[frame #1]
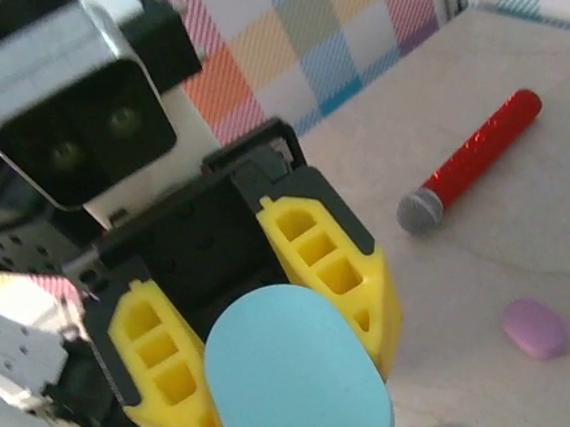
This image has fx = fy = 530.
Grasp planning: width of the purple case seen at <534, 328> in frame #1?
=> 6.1 centimeters
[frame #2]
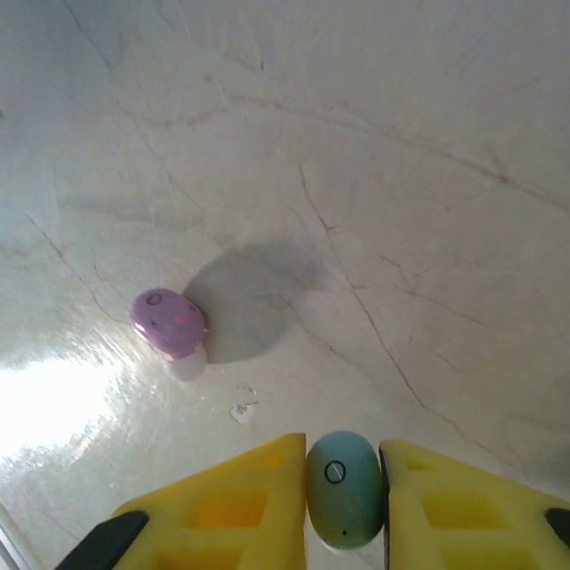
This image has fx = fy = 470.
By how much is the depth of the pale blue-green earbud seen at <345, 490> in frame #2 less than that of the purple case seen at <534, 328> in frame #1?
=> 37.7 centimeters
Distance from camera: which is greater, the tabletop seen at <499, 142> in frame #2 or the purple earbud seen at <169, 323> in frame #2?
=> The purple earbud
